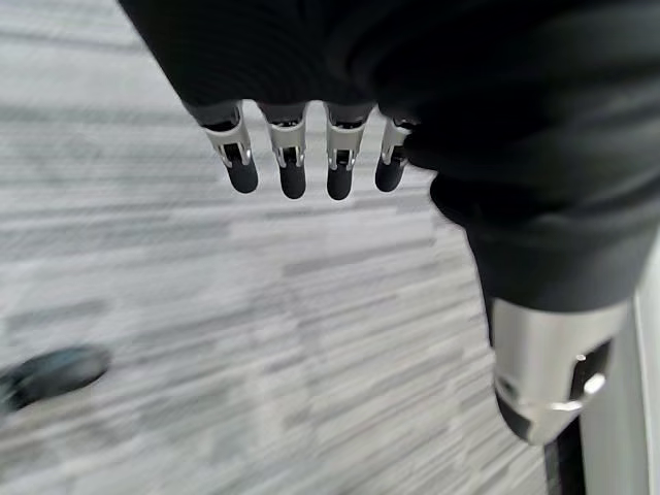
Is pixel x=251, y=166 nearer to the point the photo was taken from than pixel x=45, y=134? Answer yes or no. yes
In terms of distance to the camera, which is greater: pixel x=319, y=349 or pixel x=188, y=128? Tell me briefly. Pixel x=319, y=349 is further.
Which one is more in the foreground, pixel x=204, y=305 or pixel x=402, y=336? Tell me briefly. Pixel x=204, y=305 is nearer the lens.
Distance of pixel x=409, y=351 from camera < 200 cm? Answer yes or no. yes
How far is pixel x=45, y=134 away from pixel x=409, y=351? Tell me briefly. 85.0 cm or so.
